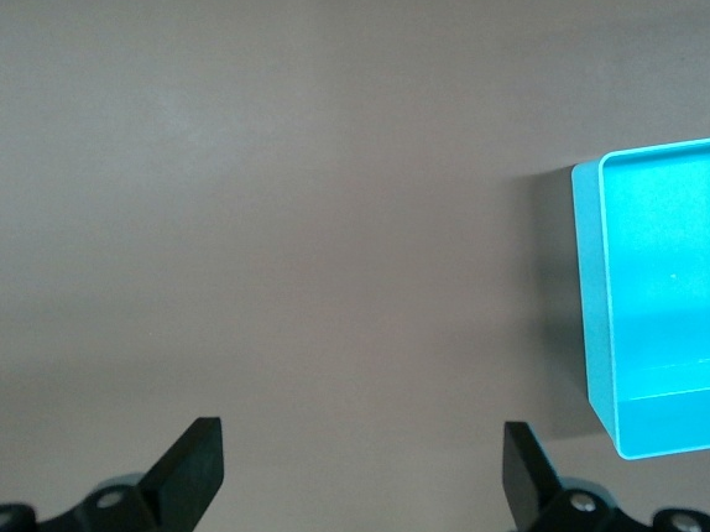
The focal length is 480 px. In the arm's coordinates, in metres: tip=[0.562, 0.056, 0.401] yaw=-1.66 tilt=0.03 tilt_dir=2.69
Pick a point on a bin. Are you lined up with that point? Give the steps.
Bin: pixel (595, 329)
Where the gripper would land: (389, 257)
Error right in the picture ≈ 0.230 m
Error up in the picture ≈ -0.078 m
Picture right, in the arm's axes = (cos(yaw), sin(yaw)) = (cos(-1.66), sin(-1.66)) = (-0.089, -0.996)
Picture up, in the arm's axes = (-sin(yaw), cos(yaw)) = (0.996, -0.089)
Move = error right · picture right + error up · picture up = 0.230 · (-0.089, -0.996) + (-0.078) · (0.996, -0.089) = (-0.098, -0.222) m
New position = tip + move = (0.562, 0.056) + (-0.098, -0.222) = (0.464, -0.166) m
Length of the move = √((-0.098)² + (-0.222)²) = 0.243 m
Lined up (within 0.02 m)? 0.243 ≥ 0.02, so no
